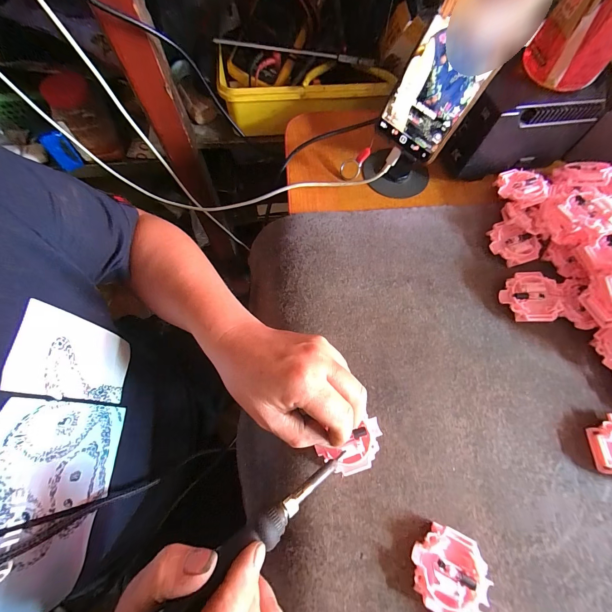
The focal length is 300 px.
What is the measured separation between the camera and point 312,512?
0.240m

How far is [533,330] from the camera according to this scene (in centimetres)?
30.2

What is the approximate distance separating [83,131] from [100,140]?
0.087 feet

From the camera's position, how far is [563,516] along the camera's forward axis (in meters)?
0.244

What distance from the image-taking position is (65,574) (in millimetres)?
229

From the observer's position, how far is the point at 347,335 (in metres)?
0.293

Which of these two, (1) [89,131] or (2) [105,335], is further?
(1) [89,131]

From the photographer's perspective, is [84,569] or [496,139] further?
[496,139]

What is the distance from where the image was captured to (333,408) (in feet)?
0.682

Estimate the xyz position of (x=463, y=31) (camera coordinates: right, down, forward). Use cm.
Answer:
(13.5, -23.4, 25.4)

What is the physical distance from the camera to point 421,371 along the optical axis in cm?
28.3

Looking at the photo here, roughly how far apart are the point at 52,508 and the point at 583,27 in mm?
600

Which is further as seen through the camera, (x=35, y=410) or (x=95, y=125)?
(x=95, y=125)

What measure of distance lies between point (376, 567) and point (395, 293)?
0.765ft

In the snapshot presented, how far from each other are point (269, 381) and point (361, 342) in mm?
115

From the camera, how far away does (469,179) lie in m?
0.377

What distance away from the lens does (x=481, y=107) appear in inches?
12.64

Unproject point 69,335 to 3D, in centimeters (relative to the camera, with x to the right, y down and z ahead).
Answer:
(-18.7, 2.4, 23.5)

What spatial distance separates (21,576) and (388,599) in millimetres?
251

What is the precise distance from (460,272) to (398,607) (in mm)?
297

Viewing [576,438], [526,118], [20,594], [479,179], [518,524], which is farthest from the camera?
[479,179]

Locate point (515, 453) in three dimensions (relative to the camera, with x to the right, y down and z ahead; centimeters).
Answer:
(18.3, 12.9, 25.9)

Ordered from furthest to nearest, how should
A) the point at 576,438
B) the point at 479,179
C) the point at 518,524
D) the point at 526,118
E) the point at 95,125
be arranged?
the point at 95,125 → the point at 479,179 → the point at 526,118 → the point at 576,438 → the point at 518,524
